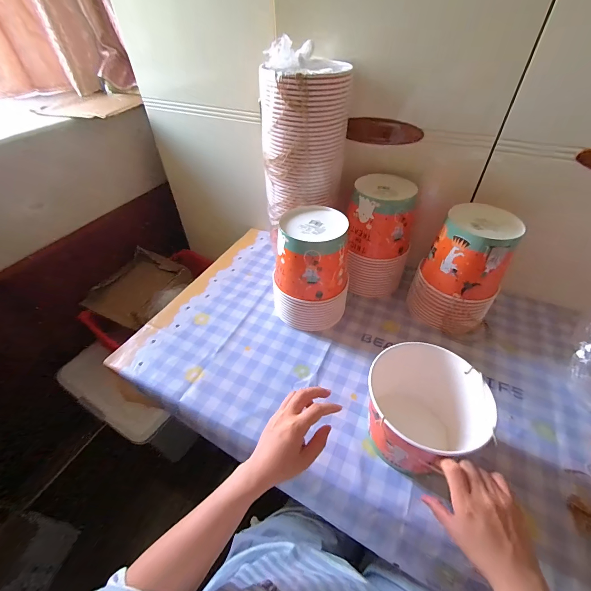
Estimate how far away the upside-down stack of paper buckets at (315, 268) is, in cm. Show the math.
Endpoints: (311, 205), (310, 332)
Actual size ≈ 26.3 cm
Apparent size = √((311 - 310)² + (332 - 205)²) = 127 px
Focal length ≈ 300 px
Distance from the camera = focal length · actual size / apparent size = 300 · 26.3 / 127 = 62.1 cm
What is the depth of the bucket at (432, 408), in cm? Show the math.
Endpoints: (420, 341), (420, 474)
Actual size ≈ 20.2 cm
Apparent size = 474 - 341 = 133 px
Distance from the camera = focal length · actual size / apparent size = 300 · 20.2 / 133 = 45.6 cm
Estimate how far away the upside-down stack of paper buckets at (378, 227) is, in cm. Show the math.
Endpoints: (387, 173), (367, 297)
Actual size ≈ 29.0 cm
Apparent size = √((387 - 367)² + (297 - 173)²) = 126 px
Distance from the camera = focal length · actual size / apparent size = 300 · 29.0 / 126 = 69.0 cm
